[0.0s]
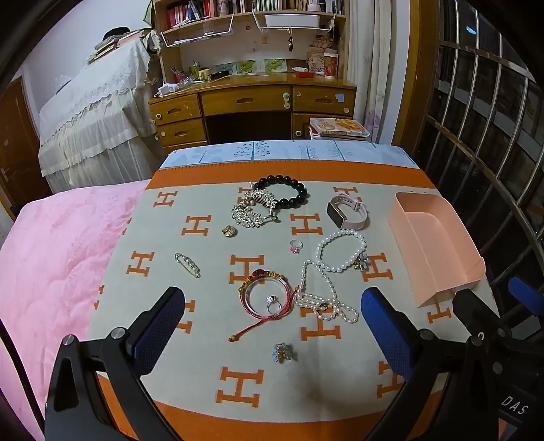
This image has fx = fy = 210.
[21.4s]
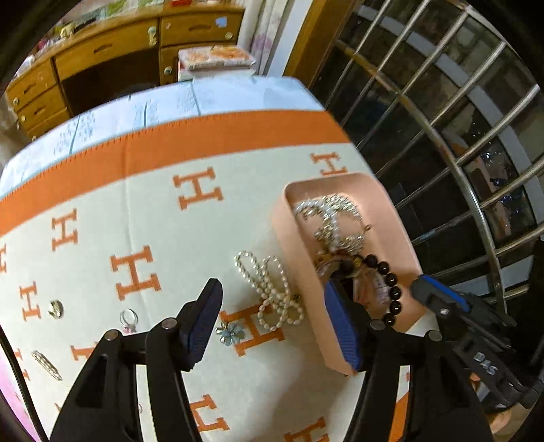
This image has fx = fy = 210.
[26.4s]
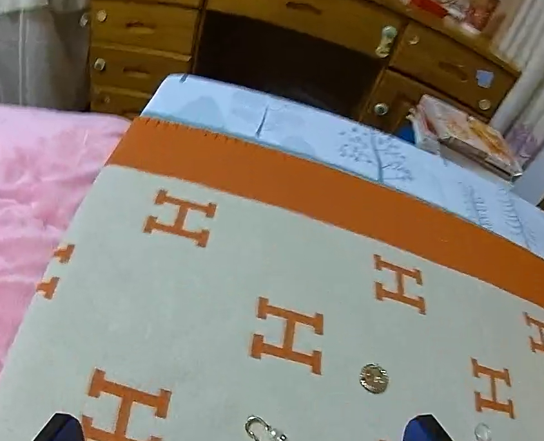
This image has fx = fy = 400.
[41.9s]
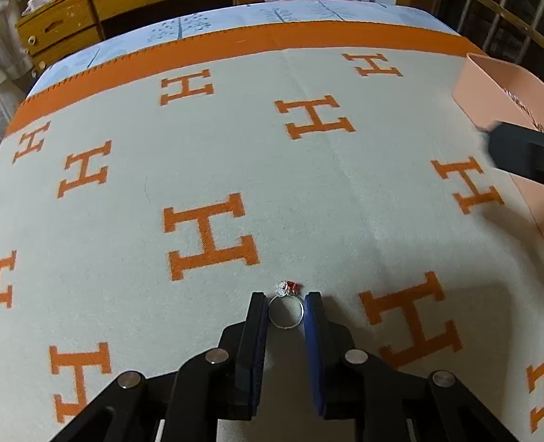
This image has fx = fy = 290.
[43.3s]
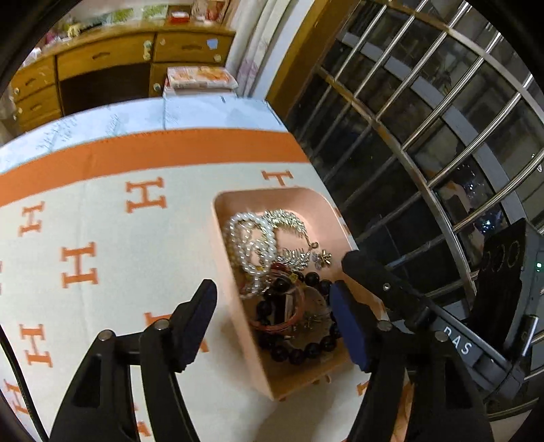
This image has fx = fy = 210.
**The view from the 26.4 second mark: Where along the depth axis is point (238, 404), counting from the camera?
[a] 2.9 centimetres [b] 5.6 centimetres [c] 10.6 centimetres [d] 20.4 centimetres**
d

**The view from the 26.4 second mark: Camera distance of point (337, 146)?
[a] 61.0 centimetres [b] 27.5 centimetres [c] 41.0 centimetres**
c

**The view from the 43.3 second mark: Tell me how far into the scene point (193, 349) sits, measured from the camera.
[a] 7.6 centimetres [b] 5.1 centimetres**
a

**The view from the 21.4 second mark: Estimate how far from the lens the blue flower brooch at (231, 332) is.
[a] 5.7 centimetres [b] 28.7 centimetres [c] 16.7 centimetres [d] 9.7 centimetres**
c

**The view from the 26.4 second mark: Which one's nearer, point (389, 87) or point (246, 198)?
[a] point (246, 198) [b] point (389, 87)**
a

